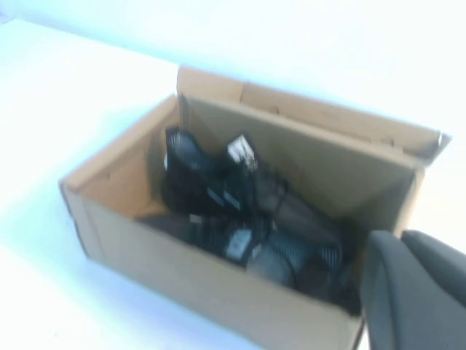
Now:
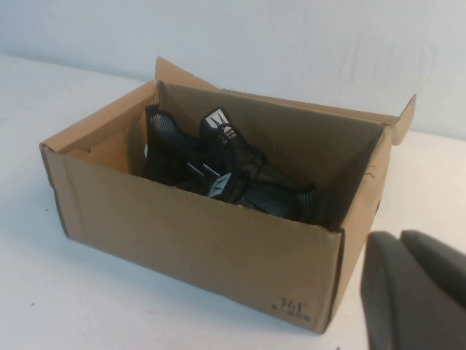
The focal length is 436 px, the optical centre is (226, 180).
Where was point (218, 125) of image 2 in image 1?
[240, 158]
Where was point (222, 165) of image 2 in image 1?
[243, 195]
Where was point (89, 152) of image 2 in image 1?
[108, 177]
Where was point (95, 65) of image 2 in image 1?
[113, 37]
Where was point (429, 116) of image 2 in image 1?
[465, 123]
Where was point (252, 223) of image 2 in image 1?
[271, 295]
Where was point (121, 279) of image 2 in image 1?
[140, 311]
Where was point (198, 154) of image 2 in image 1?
[218, 180]
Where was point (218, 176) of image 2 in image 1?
[238, 206]
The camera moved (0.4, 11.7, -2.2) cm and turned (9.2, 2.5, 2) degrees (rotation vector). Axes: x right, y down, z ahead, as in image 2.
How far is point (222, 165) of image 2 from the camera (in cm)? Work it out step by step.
Same point in image 1: (243, 195)
Lens distortion: small
With the camera's turn undone = (243, 195) rotated by (-9.2, -2.5, -2) degrees = (226, 266)
Shift in y = 266 − 165 = 101 px
Pixels from centre = 266 − 180 = 86 px
Depth = (focal length × move down − pixels from centre × move ahead) / shift = (436 × 11.7 − 86 × (-2.2)) / 101 = (5101.2 − (-189.2)) / 101 = 5290.4 / 101 = 52.4 cm
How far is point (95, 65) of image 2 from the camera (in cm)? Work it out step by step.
Same point in image 1: (113, 37)
Lens distortion: small
With the camera's turn undone = (113, 37) rotated by (-9.2, -2.5, -2) degrees = (93, 114)
Shift in y = 114 − 65 = 49 px
Pixels from centre = 114 − 180 = -66 px
Depth = (focal length × move down − pixels from centre × move ahead) / shift = (436 × 11.7 − (-66) × (-2.2)) / 49 = (5101.2 − 145.2) / 49 = 4956 / 49 = 101.1 cm
